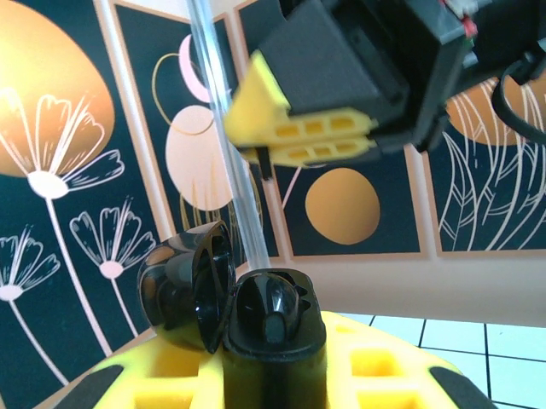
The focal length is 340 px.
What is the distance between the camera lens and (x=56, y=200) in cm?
51.8

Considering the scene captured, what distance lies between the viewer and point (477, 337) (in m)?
0.572

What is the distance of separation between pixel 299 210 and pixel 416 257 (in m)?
0.285

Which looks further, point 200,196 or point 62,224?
point 200,196

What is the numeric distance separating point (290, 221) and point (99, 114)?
48.4 centimetres

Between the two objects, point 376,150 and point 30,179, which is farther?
point 30,179

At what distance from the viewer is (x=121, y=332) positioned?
1.919ft

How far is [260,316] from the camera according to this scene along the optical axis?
0.206 feet

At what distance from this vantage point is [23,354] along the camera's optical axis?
0.462 metres

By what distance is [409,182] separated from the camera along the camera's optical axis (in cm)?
68.9

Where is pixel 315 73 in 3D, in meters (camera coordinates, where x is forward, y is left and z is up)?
(0.134, -0.018, 0.053)

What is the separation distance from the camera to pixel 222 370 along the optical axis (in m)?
0.061

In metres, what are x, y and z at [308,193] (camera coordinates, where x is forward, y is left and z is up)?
(0.811, -0.089, 0.030)

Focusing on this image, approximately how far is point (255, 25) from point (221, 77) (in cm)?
14.4

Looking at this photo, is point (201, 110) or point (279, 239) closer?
point (201, 110)

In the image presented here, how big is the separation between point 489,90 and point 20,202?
2.530ft

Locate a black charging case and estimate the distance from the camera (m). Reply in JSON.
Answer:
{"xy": [275, 342], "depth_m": 0.060}

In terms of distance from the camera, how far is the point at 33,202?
49.1 cm
